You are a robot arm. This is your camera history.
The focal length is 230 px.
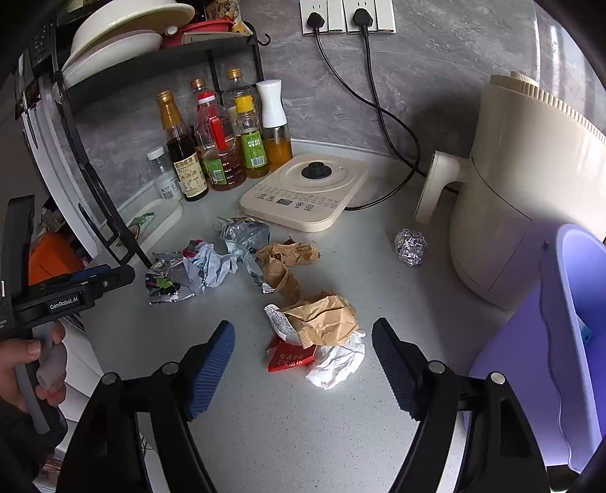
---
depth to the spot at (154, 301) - 10.1 in
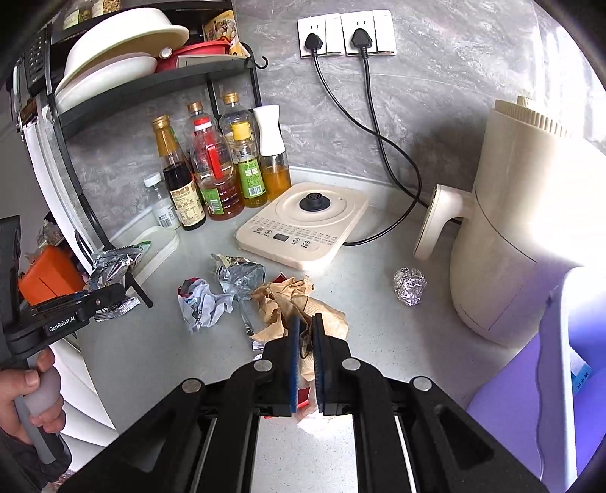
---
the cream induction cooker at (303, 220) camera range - 15.1 in
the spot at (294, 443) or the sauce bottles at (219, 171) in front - The spot at (294, 443)
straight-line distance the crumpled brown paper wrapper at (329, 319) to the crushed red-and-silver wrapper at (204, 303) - 6.4 in
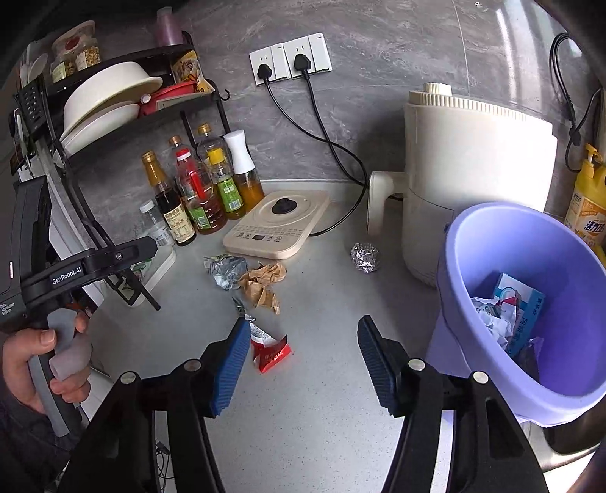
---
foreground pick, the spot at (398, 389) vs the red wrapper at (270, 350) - The spot at (398, 389)
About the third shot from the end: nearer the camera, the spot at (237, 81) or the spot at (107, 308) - The spot at (107, 308)
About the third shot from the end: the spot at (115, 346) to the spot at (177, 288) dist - 5.5 in
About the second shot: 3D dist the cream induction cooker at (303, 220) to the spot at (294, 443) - 12.6 in
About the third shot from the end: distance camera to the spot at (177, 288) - 10.5 in
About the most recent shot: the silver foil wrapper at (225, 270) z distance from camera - 13.7 in
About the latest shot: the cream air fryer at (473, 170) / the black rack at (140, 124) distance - 19.9 in
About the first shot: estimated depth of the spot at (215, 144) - 15.5 in
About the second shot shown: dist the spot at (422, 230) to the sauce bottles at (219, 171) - 14.2 in
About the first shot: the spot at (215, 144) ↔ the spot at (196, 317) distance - 12.9 in
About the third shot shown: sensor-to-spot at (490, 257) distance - 7.2 in
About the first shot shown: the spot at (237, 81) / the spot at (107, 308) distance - 19.8 in
